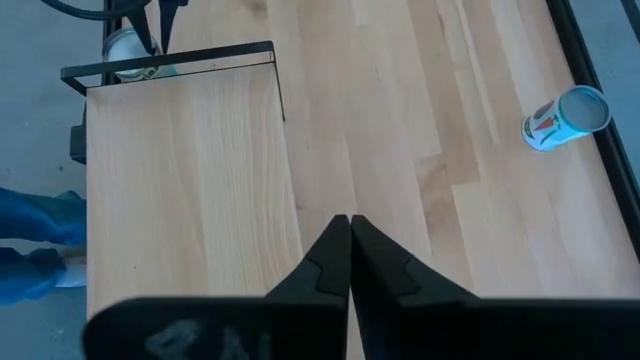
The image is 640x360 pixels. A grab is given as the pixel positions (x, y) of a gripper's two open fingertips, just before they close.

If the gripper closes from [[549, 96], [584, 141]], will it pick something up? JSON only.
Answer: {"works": true}

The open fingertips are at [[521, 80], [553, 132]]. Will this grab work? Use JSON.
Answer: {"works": false, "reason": "finger_hits_object"}

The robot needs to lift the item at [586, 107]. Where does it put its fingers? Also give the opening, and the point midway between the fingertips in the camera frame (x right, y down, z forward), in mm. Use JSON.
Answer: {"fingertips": [[548, 93], [585, 144]], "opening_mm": 86, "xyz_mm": [348, -85, 448]}

